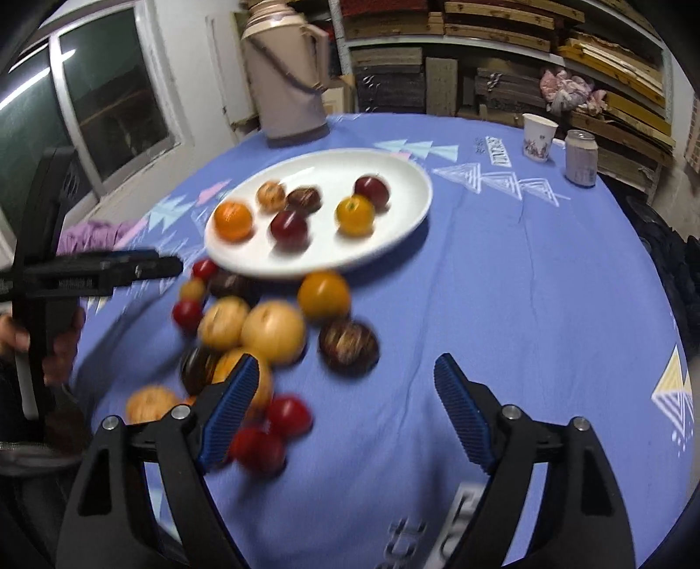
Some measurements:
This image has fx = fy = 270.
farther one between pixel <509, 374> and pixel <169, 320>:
pixel <169, 320>
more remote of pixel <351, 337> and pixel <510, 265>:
pixel <510, 265>
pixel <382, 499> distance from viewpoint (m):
0.115
